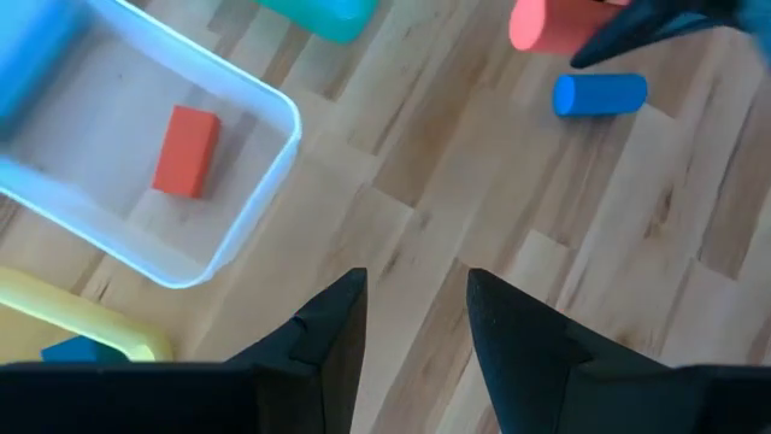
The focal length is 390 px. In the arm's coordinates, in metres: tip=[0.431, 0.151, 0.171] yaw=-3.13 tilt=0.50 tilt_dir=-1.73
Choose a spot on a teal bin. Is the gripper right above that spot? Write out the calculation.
Teal bin: at (328, 19)
Going straight down, the gripper lands at: (381, 281)
Error right in the image: about -0.039 m
Error up in the image: about 0.179 m
Image right, in the arm's axes = (cos(yaw), sin(yaw)) = (cos(-3.13), sin(-3.13)) = (-1.000, -0.012)
Image up, in the arm's axes = (-sin(yaw), cos(yaw)) = (0.012, -1.000)
Move = error right * image right + error up * image up = -0.039 * (-1.000, -0.012) + 0.179 * (0.012, -1.000) = (0.041, -0.179) m
Target = tip + move = (0.431, 0.151) + (0.041, -0.179) = (0.472, -0.028) m
Length of the move = sqrt(0.041^2 + (-0.179)^2) = 0.184 m
Lined up (within 0.02 m)? 0.184 >= 0.02, so no
